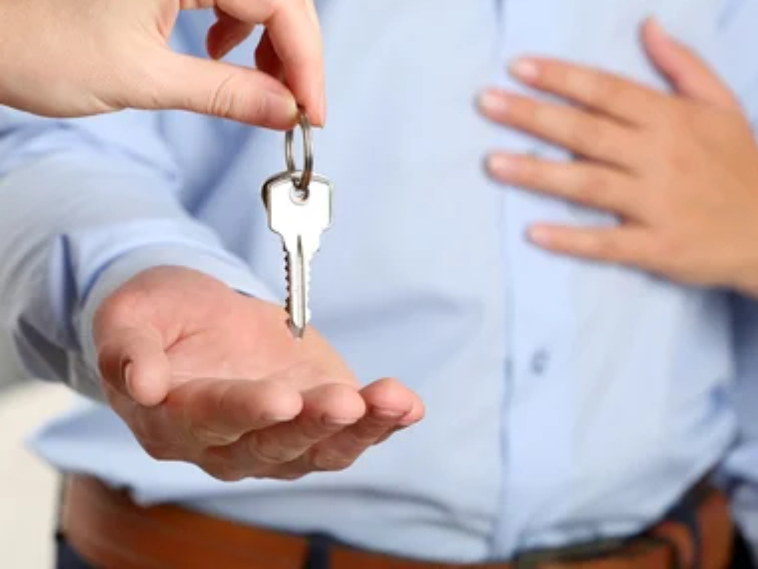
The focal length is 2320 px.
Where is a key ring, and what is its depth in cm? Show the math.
Position in the image: (304, 152)
Opposite edges: (300, 110), (302, 194)
Size in pixels = √((302 - 300)² + (194 - 110)²) = 84 px
True size ≈ 2.8 cm
Depth = focal length · true size / size in pixels = 2320 · 2.8 / 84 = 77.3 cm
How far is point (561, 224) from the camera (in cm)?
102.0
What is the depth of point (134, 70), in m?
0.73
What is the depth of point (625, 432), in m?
1.05
